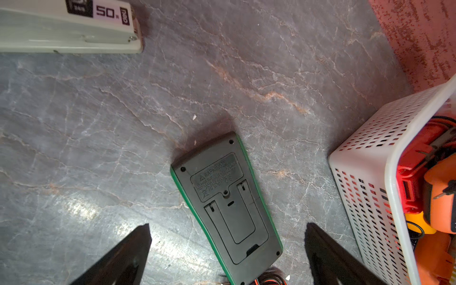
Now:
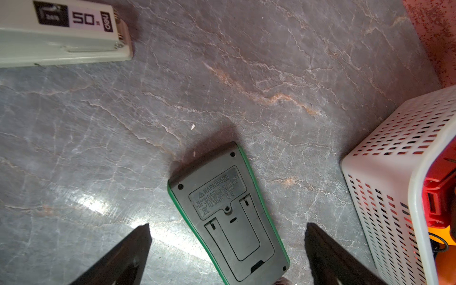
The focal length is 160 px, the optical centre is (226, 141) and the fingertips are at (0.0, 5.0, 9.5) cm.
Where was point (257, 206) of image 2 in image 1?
[253, 191]
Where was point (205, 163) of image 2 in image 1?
[205, 148]
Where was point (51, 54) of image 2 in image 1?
[71, 42]
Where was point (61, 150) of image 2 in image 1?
[71, 132]
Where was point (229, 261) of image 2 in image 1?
[226, 243]
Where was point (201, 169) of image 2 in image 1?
[202, 154]
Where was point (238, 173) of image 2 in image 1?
[236, 160]
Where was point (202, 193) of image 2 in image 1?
[202, 176]
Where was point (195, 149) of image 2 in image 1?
[196, 138]
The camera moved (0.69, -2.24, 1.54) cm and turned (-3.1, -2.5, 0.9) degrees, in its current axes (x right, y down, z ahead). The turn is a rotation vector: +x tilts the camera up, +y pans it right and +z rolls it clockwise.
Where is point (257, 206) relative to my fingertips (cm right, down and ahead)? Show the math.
Same point in image 1: (253, 191)
Lens distortion: small
Without the rotation = (253, 191) rotated by (3.1, 2.5, -0.9) degrees = (260, 182)
Disparity in y = 182 - 206 = -24 px
Pixels from centre = 182 - 141 = 41 px
Depth = (focal length × move down - pixels from centre × move ahead) / disparity = (160 × (-2.24) - 41 × 1.54) / (-24) = (-358.4 - 63.14) / (-24) = -421.54 / (-24) = 17.6 cm
Right of the camera ≈ 3.4 cm
Down from the camera ≈ 6.6 cm
From the fingertips = (right, down, depth) - fingertips = (3.4, 6.6, 17.6) - (0.0, 5.0, 9.5) = (3.4, 1.6, 8.1) cm
Between the fingers? no
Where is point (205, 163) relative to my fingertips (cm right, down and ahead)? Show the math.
Same point in image 1: (205, 148)
Lens distortion: small
Without the rotation = (205, 148) rotated by (3.1, 2.5, -0.9) degrees = (212, 140)
Disparity in y = 140 - 163 = -23 px
Pixels from centre = 140 - 141 = -1 px
Depth = (focal length × move down - pixels from centre × move ahead) / disparity = (160 × (-2.24) - (-1) × 1.54) / (-23) = (-358.4 - (-1.54)) / (-23) = -356.86 / (-23) = 15.5 cm
Right of the camera = (x - centre x) × depth / focal length = (205 - 226) × 15.5 / 160 = -2.0 cm
Down from the camera = (y - centre y) × depth / focal length = (163 - 141) × 15.5 / 160 = 2.1 cm
From the fingertips = (right, down, depth) - fingertips = (-2.0, 2.1, 15.5) - (0.0, 5.0, 9.5) = (-2.0, -2.9, 6.0) cm
Between the fingers? no
